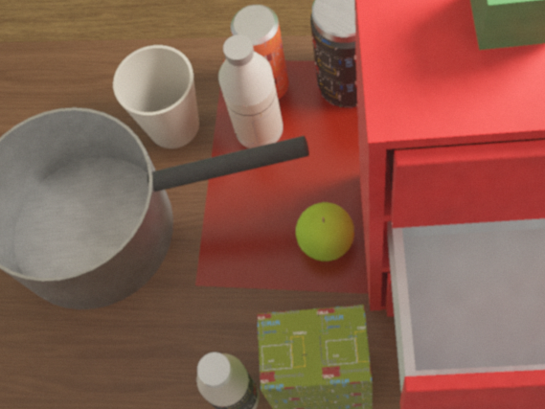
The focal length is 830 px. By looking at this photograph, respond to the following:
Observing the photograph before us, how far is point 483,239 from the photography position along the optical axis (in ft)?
2.552

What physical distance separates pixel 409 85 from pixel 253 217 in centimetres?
43.6

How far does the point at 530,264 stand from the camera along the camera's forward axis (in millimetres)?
764

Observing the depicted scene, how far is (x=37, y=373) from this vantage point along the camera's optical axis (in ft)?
3.033

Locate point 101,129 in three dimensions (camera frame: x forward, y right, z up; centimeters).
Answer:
(95.1, -19.6, 8.5)

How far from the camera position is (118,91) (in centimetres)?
93.6

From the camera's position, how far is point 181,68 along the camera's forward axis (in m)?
0.964

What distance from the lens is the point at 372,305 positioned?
0.891 m

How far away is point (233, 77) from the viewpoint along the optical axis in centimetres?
87.8

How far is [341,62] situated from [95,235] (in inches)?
13.72

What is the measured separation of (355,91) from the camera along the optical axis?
3.189 ft

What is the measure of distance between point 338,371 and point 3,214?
456 millimetres

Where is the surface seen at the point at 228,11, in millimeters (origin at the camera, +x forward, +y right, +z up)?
(2077, -110, 483)

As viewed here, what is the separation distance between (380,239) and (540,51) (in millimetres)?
221

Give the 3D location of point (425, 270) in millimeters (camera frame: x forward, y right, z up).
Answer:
(772, 142, -61)

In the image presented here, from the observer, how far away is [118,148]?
986 millimetres
